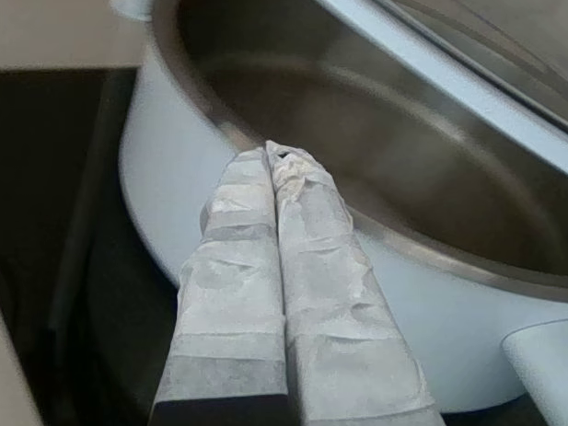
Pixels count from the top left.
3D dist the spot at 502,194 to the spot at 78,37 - 0.36 meters
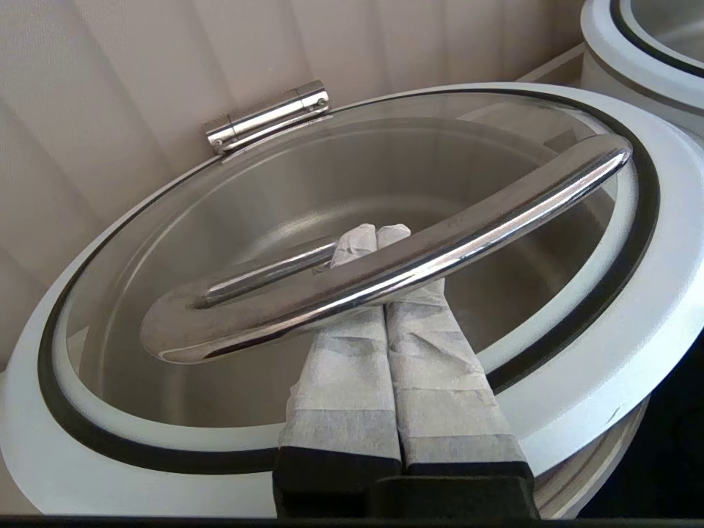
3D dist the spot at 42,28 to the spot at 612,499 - 0.49 meters
